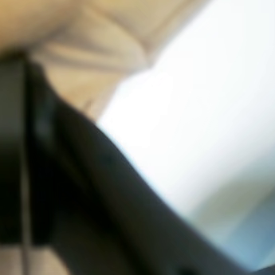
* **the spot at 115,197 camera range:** 73 mm
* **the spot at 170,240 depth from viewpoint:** 68 mm
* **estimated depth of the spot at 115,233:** 68 mm
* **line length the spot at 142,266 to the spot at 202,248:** 10 mm
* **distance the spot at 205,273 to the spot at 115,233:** 13 mm
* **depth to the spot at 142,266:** 63 mm
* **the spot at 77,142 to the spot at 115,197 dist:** 15 mm
